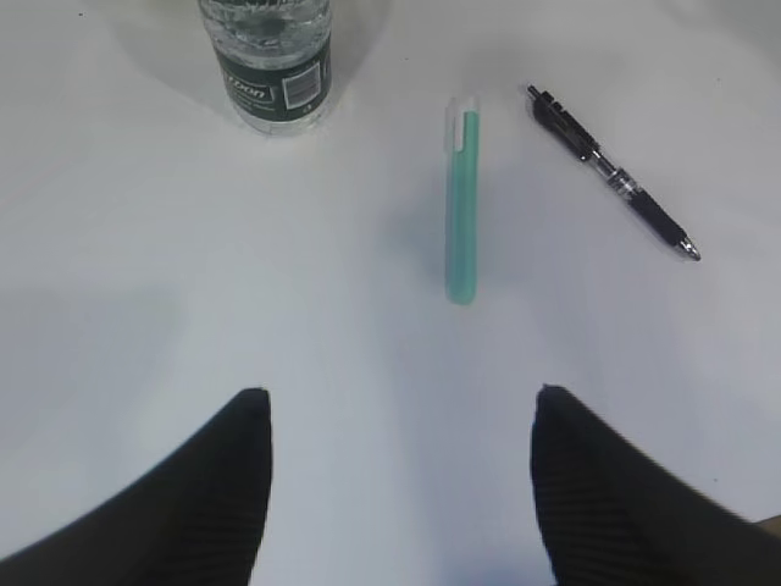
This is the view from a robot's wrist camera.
The green knife at (463, 202), length end to end? Use cm.
Answer:
12.1 cm
Could you tell me whether the green knife at (463, 202) would fit into a gap 3 cm wide? Write 1 for yes and 0 for no.
Answer:
1
Depth to the tabletop at (184, 307), please. Use cm.
Answer:
33.5 cm
